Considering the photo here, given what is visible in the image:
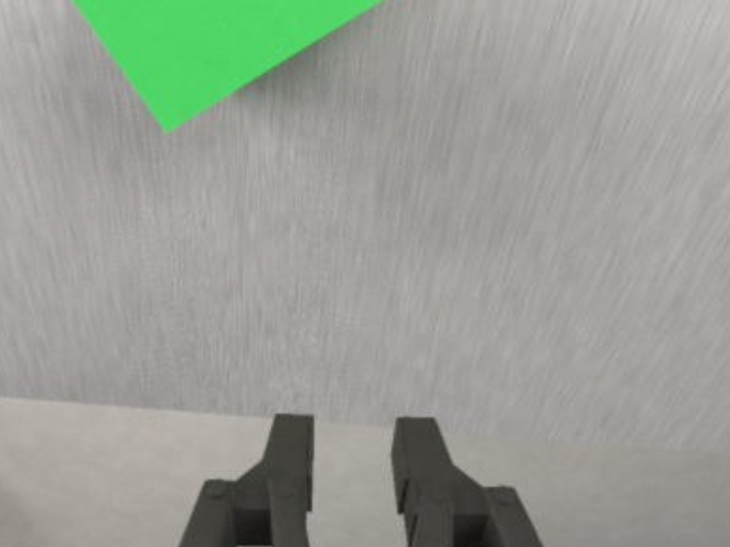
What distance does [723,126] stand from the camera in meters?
0.25

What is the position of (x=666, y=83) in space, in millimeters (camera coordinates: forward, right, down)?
(237, 124, -78)

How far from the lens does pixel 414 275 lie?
280mm

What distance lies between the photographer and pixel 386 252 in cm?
27.2

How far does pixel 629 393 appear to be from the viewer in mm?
331

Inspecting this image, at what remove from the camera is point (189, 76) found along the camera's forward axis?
154 millimetres

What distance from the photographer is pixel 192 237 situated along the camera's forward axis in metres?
0.26

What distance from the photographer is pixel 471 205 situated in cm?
26.1

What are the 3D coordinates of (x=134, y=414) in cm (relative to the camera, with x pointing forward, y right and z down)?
(118.1, -55.1, 33.7)

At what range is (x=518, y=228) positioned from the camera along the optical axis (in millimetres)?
269

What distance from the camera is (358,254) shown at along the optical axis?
0.27 metres

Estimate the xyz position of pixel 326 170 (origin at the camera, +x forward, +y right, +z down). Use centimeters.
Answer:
(24.8, -1.9, -4.8)
